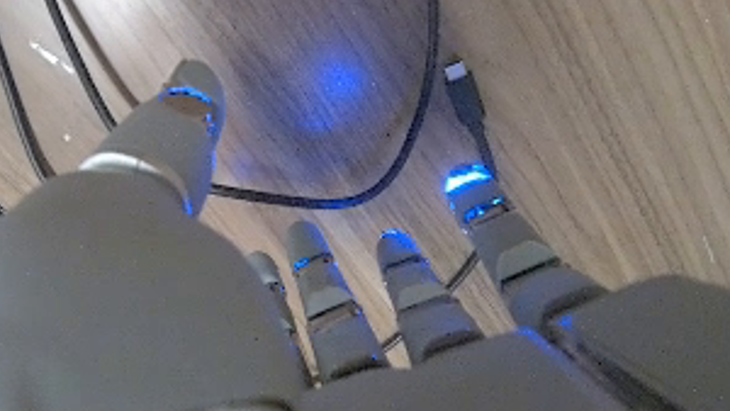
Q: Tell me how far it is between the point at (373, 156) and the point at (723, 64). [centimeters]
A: 16.0 cm
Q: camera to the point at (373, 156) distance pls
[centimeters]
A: 26.0 cm
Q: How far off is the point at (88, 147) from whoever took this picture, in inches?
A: 8.5 in
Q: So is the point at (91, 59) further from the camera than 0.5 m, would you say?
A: no
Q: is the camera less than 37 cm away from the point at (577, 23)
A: yes
